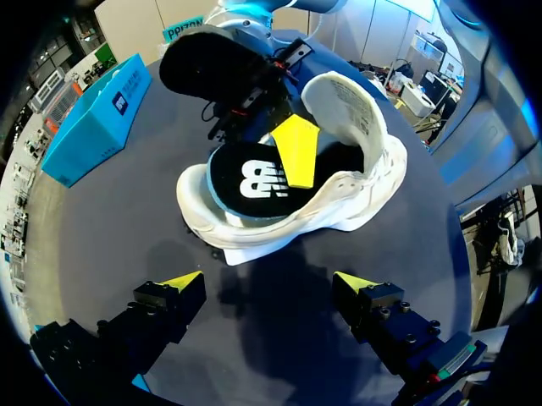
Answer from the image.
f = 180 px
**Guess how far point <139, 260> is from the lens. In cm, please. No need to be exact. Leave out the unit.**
21

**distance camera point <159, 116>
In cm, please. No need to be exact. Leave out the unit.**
32

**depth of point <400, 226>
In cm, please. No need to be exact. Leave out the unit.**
21

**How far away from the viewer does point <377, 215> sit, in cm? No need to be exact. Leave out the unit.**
22

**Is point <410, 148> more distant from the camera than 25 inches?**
No

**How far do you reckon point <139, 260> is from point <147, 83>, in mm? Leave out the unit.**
565

